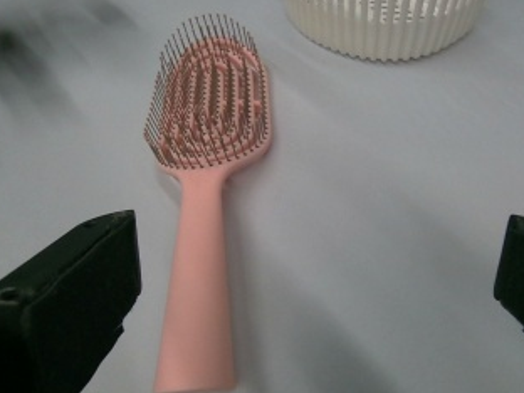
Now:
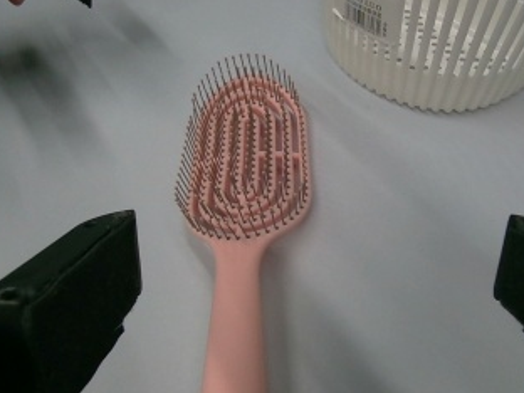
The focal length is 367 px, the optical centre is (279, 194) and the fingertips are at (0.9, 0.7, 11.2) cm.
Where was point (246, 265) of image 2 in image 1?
[209, 187]
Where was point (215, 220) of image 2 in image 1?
[183, 156]
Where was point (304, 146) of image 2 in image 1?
[264, 95]
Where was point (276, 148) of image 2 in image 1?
[238, 97]
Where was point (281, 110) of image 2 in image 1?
[242, 65]
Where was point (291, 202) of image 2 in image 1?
[251, 138]
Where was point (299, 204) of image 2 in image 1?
[259, 140]
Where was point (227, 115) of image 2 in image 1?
[193, 72]
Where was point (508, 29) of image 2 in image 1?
out of view
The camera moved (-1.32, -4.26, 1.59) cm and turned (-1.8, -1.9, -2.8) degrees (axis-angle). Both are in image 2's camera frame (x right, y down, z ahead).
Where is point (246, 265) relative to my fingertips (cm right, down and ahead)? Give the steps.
Same point in image 1: (209, 187)
Lens distortion: small
Corrected for the turn = (209, 187) rotated by (1.8, 1.9, 2.8) degrees = (222, 172)
Parallax in y = 172 - 265 = -93 px
Pixels from centre = 172 - 194 = -22 px
Depth = (focal length * move down - pixels from centre * move ahead) / parallax = (367 * (-4.26) - (-22) * 1.59) / (-93) = (-1563.42 - (-34.98)) / (-93) = -1528.44 / (-93) = 16.4 cm
Right of the camera = (x - centre x) * depth / focal length = (246 - 279) * 16.4 / 367 = -1.5 cm
Down from the camera = (y - centre y) * depth / focal length = (265 - 194) * 16.4 / 367 = 3.2 cm
Offset = (right, down, depth) - fingertips = (-1.5, 3.2, 16.4) - (0.9, 0.7, 11.2) = (-2.4, 2.5, 5.2) cm
Would closing now pinch that exact spot? no
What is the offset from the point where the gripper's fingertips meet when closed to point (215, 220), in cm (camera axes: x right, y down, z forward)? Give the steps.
Same point in image 1: (183, 156)
Lens distortion: small
Corrected for the turn = (183, 156) rotated by (1.8, 1.9, 2.8) degrees = (198, 140)
Parallax in y = 140 - 220 = -80 px
Pixels from centre = 140 - 194 = -54 px
Depth = (focal length * move down - pixels from centre * move ahead) / parallax = (367 * (-4.26) - (-54) * 1.59) / (-80) = (-1563.42 - (-85.86)) / (-80) = -1477.56 / (-80) = 18.5 cm
Right of the camera = (x - centre x) * depth / focal length = (215 - 279) * 18.5 / 367 = -3.2 cm
Down from the camera = (y - centre y) * depth / focal length = (220 - 194) * 18.5 / 367 = 1.3 cm
Offset = (right, down, depth) - fingertips = (-3.2, 1.3, 18.5) - (0.9, 0.7, 11.2) = (-4.1, 0.6, 7.3) cm
Would closing now pinch that exact spot? no
